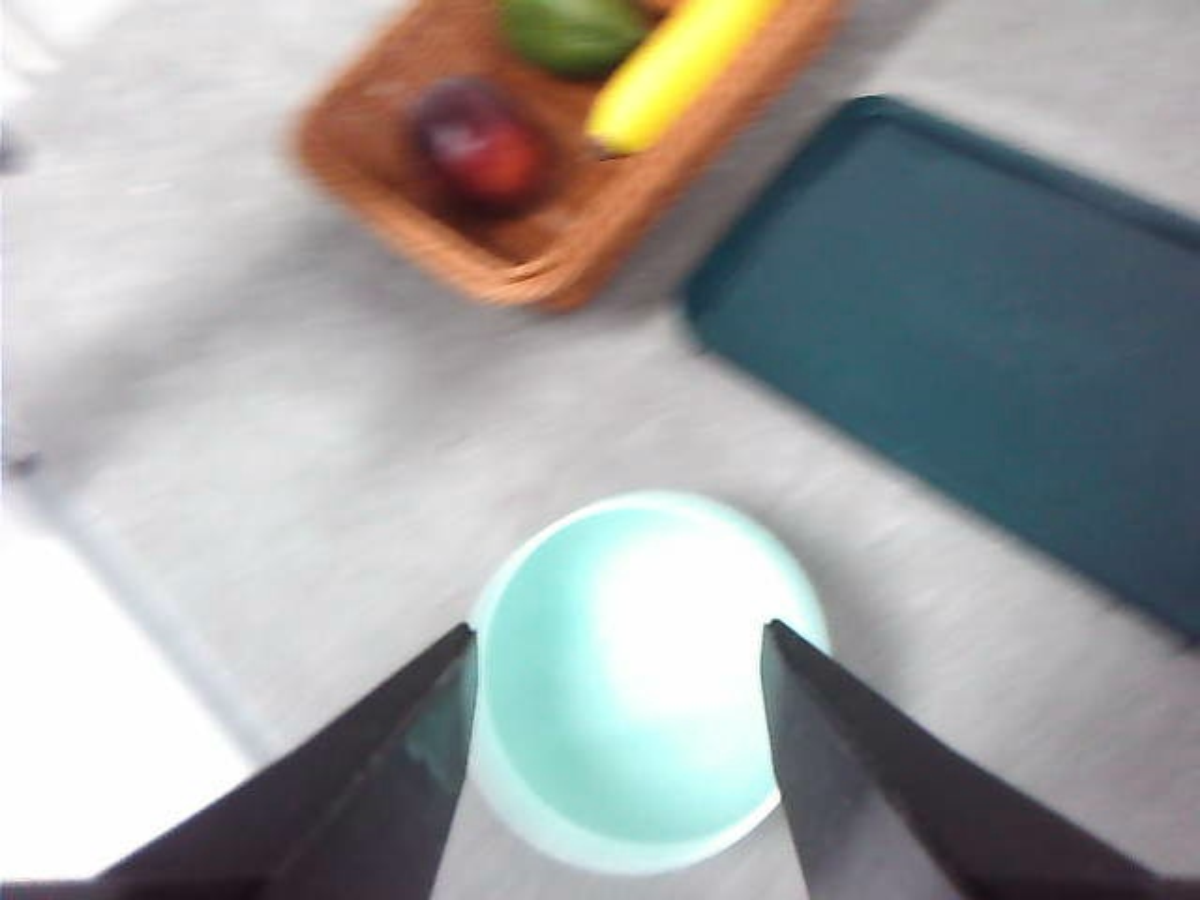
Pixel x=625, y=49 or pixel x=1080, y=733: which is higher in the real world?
pixel x=625, y=49
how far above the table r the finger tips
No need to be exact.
approx. 8 inches
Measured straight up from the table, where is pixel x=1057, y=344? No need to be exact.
approx. 0 inches
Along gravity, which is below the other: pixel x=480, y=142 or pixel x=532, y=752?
pixel x=532, y=752
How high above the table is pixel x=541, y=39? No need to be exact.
approx. 2 inches
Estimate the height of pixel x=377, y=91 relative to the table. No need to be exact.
approx. 2 inches
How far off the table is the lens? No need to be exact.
approx. 13 inches
